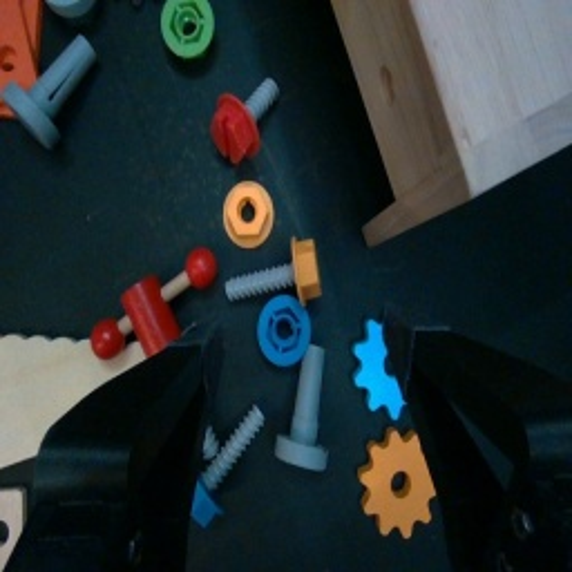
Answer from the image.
Question: Does moving the orange gear near column 398, row 481 rightward, as the camera sees it, eat into the gap between it and the orange nut near column 249, row 215?
Answer: no

Question: From the camera's view, does putting your hand on the left side of the blue nut near column 282, row 331 and pushing move the blue nut near column 282, row 331 toward the orange gear near column 398, row 481?
Answer: yes

Question: Viewing this photo the right way up, on which side of the blue gear near column 374, row 369 does the blue nut near column 282, row 331 appear: left or right?
Answer: left

Question: If this photo were printed and then turned round through a full circle, which side would the blue gear near column 374, row 369 be on, right or left?
Answer: right

Question: Suppose the image is cut in two down the middle and only the left piece is saved. Is the part of the wooden box near column 481, row 90 in the saved piece?
Answer: no

